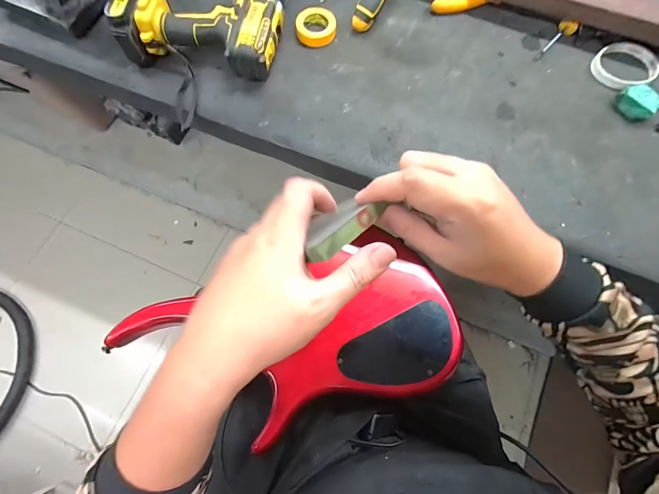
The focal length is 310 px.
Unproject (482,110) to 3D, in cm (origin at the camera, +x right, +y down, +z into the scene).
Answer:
(21.6, -19.2, 43.4)

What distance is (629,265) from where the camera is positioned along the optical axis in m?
0.365

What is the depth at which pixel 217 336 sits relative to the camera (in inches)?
7.89

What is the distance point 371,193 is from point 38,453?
1453 millimetres

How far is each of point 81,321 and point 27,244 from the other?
37.0 centimetres

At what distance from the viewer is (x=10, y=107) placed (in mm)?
1311

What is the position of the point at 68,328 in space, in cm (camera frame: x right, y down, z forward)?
(-93.9, 29.6, 111.0)

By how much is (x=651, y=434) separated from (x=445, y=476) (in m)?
0.184

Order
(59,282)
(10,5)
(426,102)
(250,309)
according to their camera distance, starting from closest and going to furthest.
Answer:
(250,309) < (426,102) < (10,5) < (59,282)

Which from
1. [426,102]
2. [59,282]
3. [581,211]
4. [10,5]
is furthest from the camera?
[59,282]

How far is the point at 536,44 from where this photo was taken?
46.6 cm

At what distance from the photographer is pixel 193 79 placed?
17.73 inches

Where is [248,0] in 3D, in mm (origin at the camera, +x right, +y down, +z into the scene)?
(-112, -341, 430)

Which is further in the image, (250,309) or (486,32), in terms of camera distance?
(486,32)

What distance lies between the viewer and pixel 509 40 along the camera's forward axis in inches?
18.58

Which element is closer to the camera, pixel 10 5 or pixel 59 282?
pixel 10 5

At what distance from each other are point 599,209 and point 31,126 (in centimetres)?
191.7

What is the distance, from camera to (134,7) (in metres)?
0.404

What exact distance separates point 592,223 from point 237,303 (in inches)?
16.87

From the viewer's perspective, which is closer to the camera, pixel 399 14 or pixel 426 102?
pixel 426 102

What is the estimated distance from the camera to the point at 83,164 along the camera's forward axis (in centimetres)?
131.1

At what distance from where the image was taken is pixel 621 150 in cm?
40.7

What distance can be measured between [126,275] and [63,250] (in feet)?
0.898
